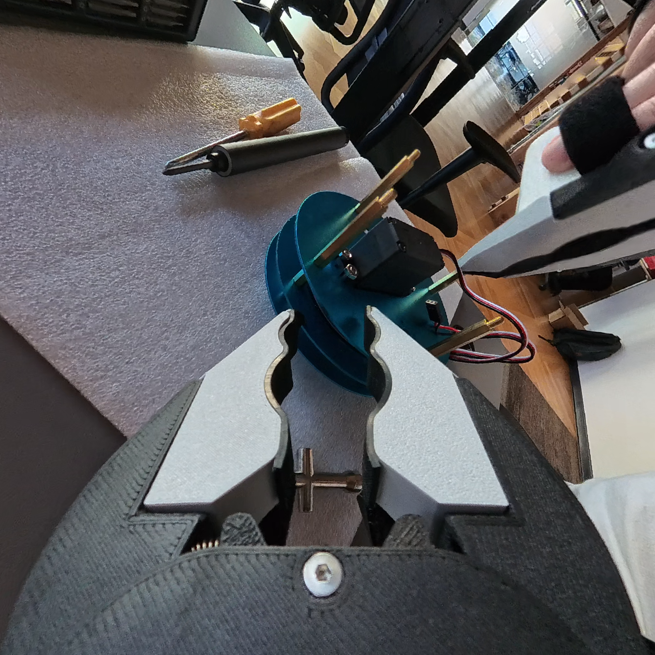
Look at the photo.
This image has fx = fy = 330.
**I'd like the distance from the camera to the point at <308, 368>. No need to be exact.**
~18 centimeters

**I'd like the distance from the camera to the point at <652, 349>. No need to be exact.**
~257 centimeters

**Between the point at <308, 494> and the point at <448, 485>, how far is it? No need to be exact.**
~10 centimeters

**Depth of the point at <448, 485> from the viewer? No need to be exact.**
~6 centimeters

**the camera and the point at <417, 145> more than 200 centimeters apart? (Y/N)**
N

